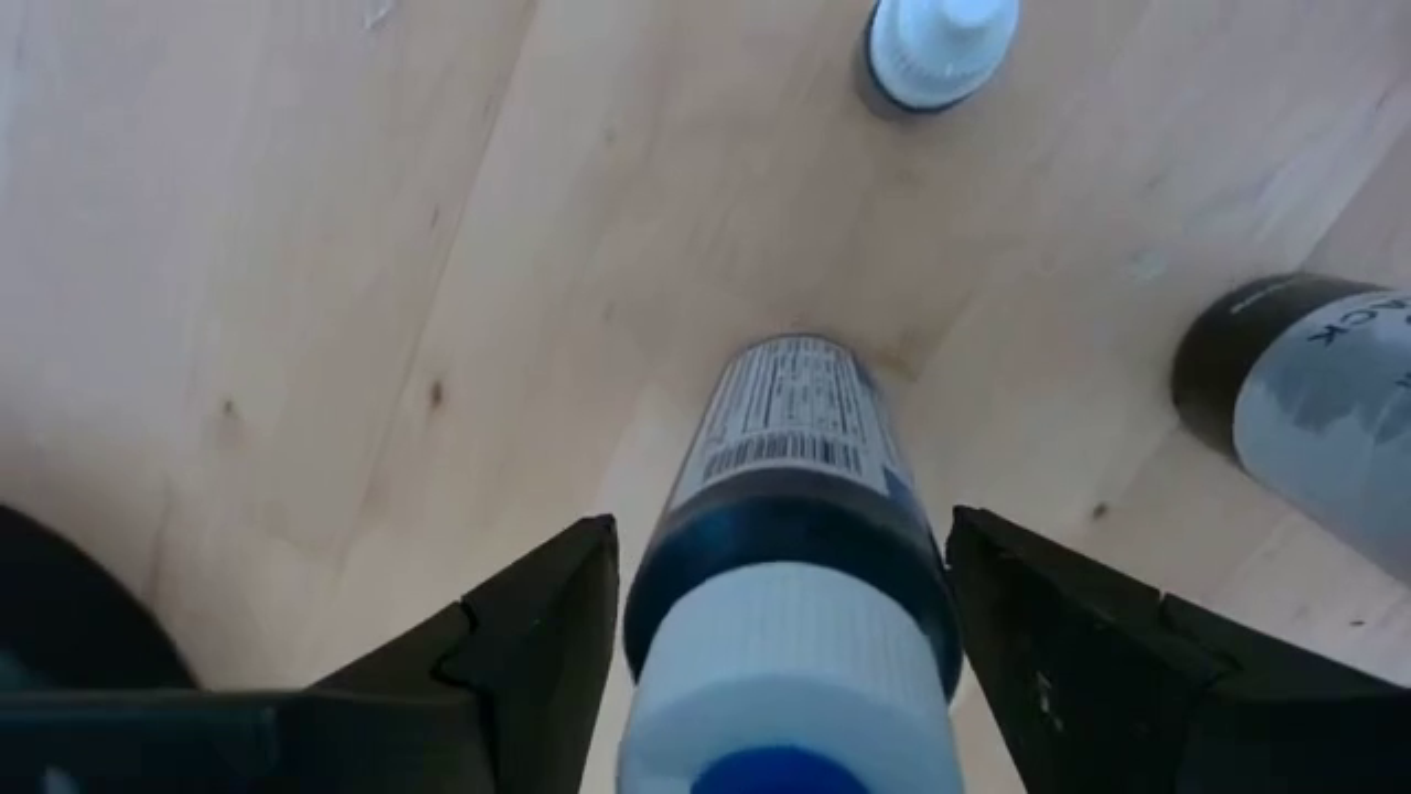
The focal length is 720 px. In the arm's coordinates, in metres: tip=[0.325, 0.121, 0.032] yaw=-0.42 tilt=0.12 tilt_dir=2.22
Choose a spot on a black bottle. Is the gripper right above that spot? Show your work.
Black bottle: pixel (1306, 420)
Going straight down, the gripper lands at: (782, 435)
Offset right in the picture ≈ 0.072 m
Offset up in the picture ≈ 0.019 m
Picture right, in the arm's axes = (cos(yaw), sin(yaw)) = (cos(-0.42), sin(-0.42)) = (0.913, -0.408)
Picture up, in the arm's axes = (-sin(yaw), cos(yaw)) = (0.408, 0.913)
Move = offset right × picture right + offset up × picture up = 0.072 × (0.913, -0.408) + 0.019 × (0.408, 0.913) = (0.073, -0.012) m
Target = tip + move = (0.325, 0.121) + (0.073, -0.012) = (0.398, 0.109) m
Distance to move = √(0.073² + (-0.012)²) = 0.074 m
Lined up (within 0.02 m)? 0.074 ≥ 0.02, so no
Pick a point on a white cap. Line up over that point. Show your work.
White cap: pixel (790, 658)
Going straight down, the gripper lands at: (782, 435)
Offset right in the picture ≈ 0.002 m
Offset up in the picture ≈ 0.013 m (measured in the arm's xy plane; from this camera angle, the point appears below the landing spot)
Picture right, in the arm's axes = (cos(yaw), sin(yaw)) = (cos(-0.42), sin(-0.42)) = (0.913, -0.408)
Picture up, in the arm's axes = (-sin(yaw), cos(yaw)) = (0.408, 0.913)
Move = offset right × picture right + offset up × picture up = 0.002 × (0.913, -0.408) + 0.013 × (0.408, 0.913) = (0.007, 0.011) m
Target = tip + move = (0.325, 0.121) + (0.007, 0.011) = (0.332, 0.132) m
Distance to move = √(0.007² + 0.011²) = 0.013 m
Lined up already (within 0.02 m)? 0.013 < 0.02, so yes
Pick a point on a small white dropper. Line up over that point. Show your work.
Small white dropper: pixel (942, 49)
Going straight down, the gripper lands at: (782, 435)
Offset right in the picture ≈ 0.018 m
Offset up in the picture ≈ 0.065 m
Picture right, in the arm's axes = (cos(yaw), sin(yaw)) = (cos(-0.42), sin(-0.42)) = (0.913, -0.408)
Picture up, in the arm's axes = (-sin(yaw), cos(yaw)) = (0.408, 0.913)
Move = offset right × picture right + offset up × picture up = 0.018 × (0.913, -0.408) + 0.065 × (0.408, 0.913) = (0.043, 0.052) m
Target = tip + move = (0.325, 0.121) + (0.043, 0.052) = (0.368, 0.173) m
Distance to move = √(0.043² + 0.052²) = 0.067 m
Lined up already (within 0.02 m)? 0.067 ≥ 0.02, so no
